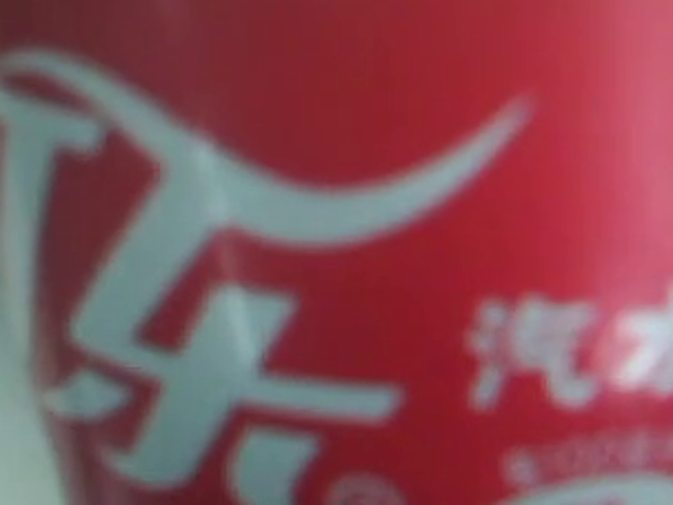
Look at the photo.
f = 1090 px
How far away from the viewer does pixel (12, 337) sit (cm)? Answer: 12.8 cm
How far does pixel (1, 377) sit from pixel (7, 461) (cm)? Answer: 1.4 cm
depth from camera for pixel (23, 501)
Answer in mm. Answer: 143 mm
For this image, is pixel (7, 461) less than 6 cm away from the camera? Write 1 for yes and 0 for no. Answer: 0
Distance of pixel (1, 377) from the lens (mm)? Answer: 132 mm
